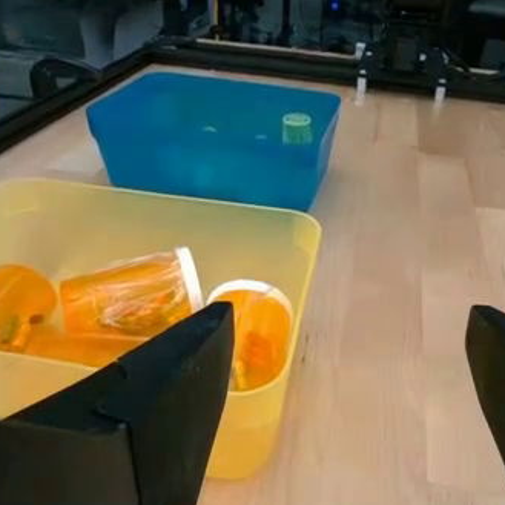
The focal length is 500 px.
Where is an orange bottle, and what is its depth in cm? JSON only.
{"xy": [128, 300], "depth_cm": 25.3}
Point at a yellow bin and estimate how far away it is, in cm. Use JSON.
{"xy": [63, 227], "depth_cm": 30.8}
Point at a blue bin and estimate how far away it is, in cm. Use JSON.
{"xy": [220, 137], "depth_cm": 36.9}
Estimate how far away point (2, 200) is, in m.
0.284
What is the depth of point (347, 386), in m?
0.263
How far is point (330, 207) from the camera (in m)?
0.421
